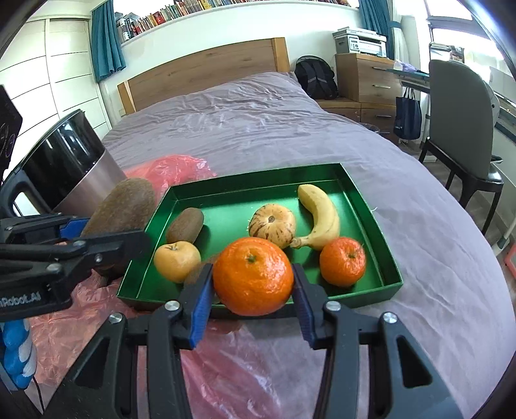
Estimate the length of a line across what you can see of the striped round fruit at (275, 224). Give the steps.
True size ≈ 5.0 cm
Edges: (252, 215), (295, 232)
Apparent size = √((295 - 252)² + (232 - 215)²) = 46 px
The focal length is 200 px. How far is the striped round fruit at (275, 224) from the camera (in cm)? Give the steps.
Distance from the camera = focal length × true size / apparent size = 200 × 5.0 / 46 = 21.7 cm
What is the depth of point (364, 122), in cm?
129.1
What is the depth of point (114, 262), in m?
0.09
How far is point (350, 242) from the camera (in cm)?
17.0
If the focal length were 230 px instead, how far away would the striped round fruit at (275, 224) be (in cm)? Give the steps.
Distance from the camera = focal length × true size / apparent size = 230 × 5.0 / 46 = 25.0 cm
